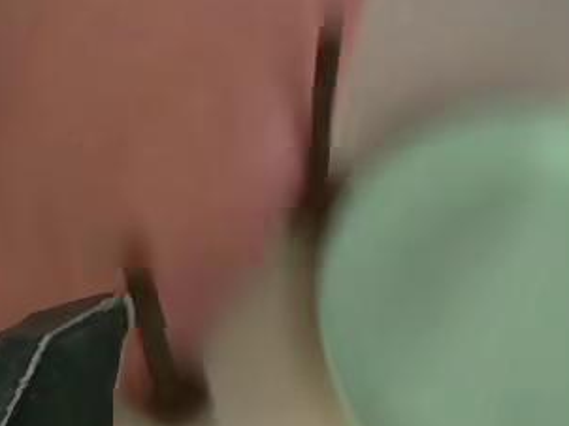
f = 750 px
From the viewpoint of this photo, point (x=532, y=225) is 0.296m away.
In the depth comparison of point (x=108, y=394) and point (x=341, y=366), the closer one is point (x=108, y=394).
The distance from the camera to point (x=287, y=142) is 0.261m.
Point (x=473, y=398) has a depth from the camera of 0.258m.
